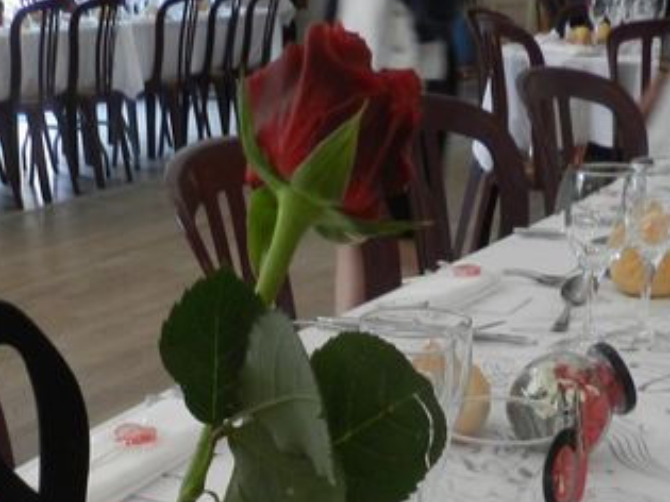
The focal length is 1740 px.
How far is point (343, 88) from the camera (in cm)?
58.4
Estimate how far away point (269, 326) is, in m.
0.558
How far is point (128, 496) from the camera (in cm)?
104.5
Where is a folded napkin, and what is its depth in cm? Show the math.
Location: (132, 456)
Endpoints: (30, 483), (190, 415)
Size in pixels = √((190 − 30)² + (483 − 415)²) = 174 px
Physical size ≈ 10.8 cm
Distance from the camera = focal length × physical size ÷ size in pixels = 1740 × 10.8 ÷ 174 = 108.0 cm
